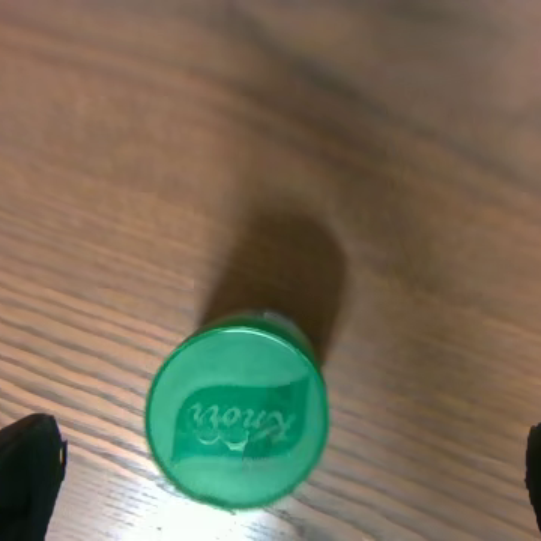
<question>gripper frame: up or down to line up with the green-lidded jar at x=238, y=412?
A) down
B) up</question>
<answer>A)</answer>
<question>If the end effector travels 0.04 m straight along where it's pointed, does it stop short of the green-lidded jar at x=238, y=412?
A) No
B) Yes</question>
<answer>B)</answer>
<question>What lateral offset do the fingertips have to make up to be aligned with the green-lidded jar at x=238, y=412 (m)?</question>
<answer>0.019 m left</answer>
